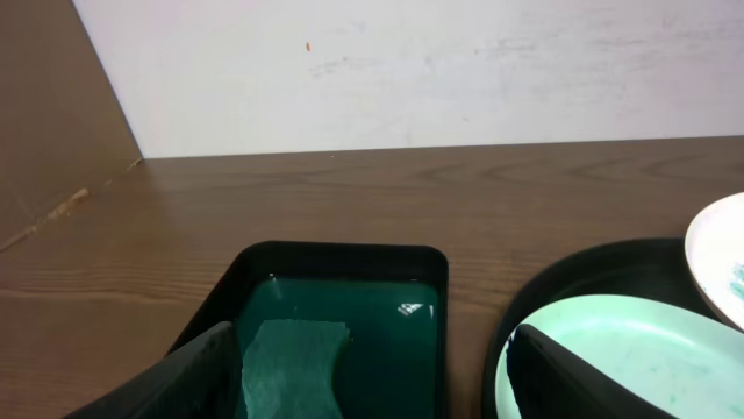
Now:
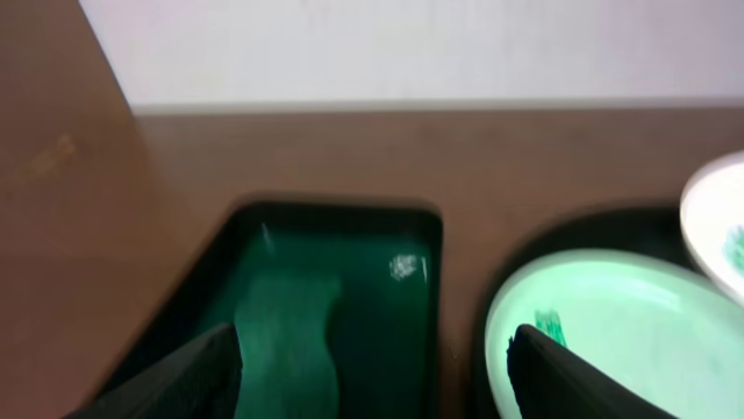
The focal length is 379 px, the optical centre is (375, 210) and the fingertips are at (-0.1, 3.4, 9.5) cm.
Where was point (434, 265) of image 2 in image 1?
[440, 308]
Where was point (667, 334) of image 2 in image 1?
[682, 372]
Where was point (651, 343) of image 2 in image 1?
[665, 384]
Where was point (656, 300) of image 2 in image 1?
[663, 335]
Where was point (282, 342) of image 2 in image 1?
[289, 392]
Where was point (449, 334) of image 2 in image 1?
[458, 380]
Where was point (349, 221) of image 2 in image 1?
[355, 263]
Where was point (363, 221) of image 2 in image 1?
[369, 263]
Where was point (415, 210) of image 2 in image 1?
[420, 248]
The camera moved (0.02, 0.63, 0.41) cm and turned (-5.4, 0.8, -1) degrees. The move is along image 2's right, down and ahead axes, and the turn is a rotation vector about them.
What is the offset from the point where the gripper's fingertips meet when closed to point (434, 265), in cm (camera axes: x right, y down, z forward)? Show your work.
Match in image 1: (440, 308)
Lens distortion: small
With the camera's turn undone = (440, 308) rotated by (5.4, -0.8, 1) degrees = (432, 272)
Shift in y = 272 - 265 = 7 px, too small to triangulate
Depth by eye ≈ 31.2 cm
Right of the camera = (x - centre x) * depth / focal length = (434 - 375) * 31.2 / 379 = 4.9 cm
Down from the camera = (y - centre y) * depth / focal length = (265 - 210) * 31.2 / 379 = 4.5 cm
From the fingertips = (right, down, depth) - fingertips = (4.9, 4.5, 31.2) - (-0.1, 3.4, 9.5) = (5.0, 1.1, 21.7) cm
Between the fingers? no
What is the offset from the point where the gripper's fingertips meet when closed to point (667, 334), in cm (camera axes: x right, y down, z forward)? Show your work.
Match in image 1: (682, 372)
Lens distortion: small
With the camera's turn undone = (682, 372) rotated by (5.4, -0.8, 1) degrees = (660, 335)
Shift in x = 660 - 667 = -7 px, too small to triangulate
Depth by eye ≈ 24.6 cm
Right of the camera ≈ 19.3 cm
Down from the camera ≈ 8.2 cm
From the fingertips = (right, down, depth) - fingertips = (19.3, 8.2, 24.6) - (-0.1, 3.4, 9.5) = (19.4, 4.8, 15.1) cm
Between the fingers? no
